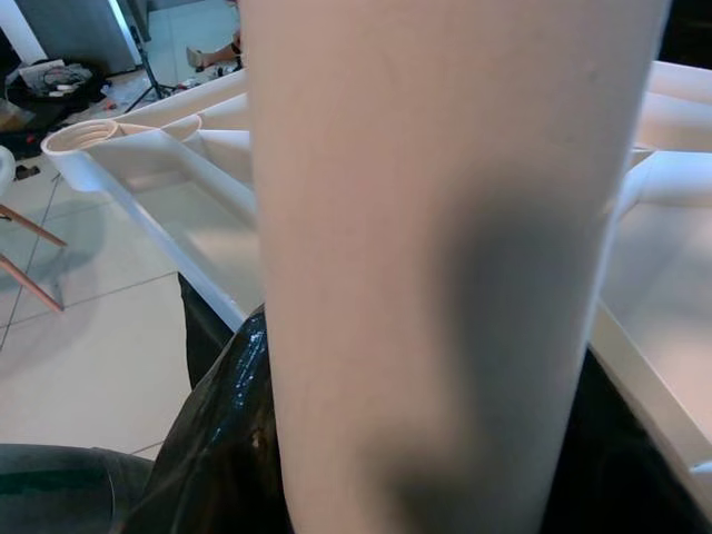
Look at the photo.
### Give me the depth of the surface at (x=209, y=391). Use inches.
Around 2.5 inches.

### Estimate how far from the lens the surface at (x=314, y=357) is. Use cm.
Around 5.5 centimetres.

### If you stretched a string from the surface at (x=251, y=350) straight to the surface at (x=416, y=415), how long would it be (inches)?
Around 1.1 inches.

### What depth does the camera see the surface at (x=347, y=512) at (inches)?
Around 2.2 inches.

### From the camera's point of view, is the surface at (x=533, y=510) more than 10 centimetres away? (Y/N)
N.

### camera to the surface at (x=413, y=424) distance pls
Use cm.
Around 5.4 centimetres.

